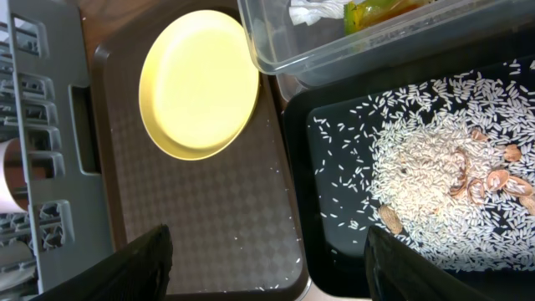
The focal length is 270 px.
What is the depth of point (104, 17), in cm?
45.3
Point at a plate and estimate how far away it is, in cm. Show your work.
Position in the image: (199, 83)
Opposite edges: (173, 22), (221, 151)
Span in pixels = sqrt((221 - 173)^2 + (151 - 22)^2) = 138 px
Physical span ≈ 18.2 cm
Depth = focal length * physical span / span in pixels = 270 * 18.2 / 138 = 35.6 cm
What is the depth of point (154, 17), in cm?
39.1
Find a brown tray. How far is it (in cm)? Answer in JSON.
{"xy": [209, 216], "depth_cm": 34.3}
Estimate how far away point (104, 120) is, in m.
0.436
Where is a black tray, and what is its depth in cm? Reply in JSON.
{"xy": [334, 230], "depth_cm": 27.5}
